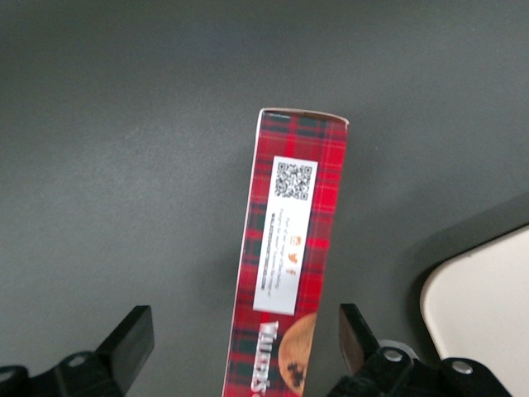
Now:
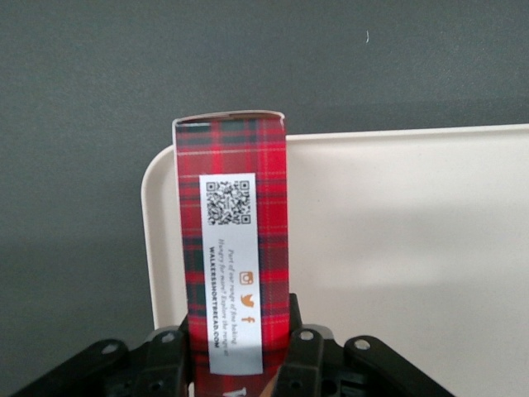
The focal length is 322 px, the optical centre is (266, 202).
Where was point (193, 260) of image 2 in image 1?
moved
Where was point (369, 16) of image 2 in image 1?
out of view
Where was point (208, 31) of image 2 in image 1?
[424, 161]
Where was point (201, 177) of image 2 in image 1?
moved
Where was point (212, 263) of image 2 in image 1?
moved
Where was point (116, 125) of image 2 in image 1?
[371, 267]
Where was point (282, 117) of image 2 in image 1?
moved
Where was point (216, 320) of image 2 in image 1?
moved
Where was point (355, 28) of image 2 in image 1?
out of view
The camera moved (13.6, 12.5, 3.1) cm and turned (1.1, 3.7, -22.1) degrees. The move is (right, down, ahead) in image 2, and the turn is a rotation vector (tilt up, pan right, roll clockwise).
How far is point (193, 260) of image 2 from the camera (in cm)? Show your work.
In image 1: it moved, so can't triangulate
Depth ≈ 11.1 cm
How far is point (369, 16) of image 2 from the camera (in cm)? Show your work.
In image 1: out of view, so can't triangulate
Depth ≈ 20.2 cm
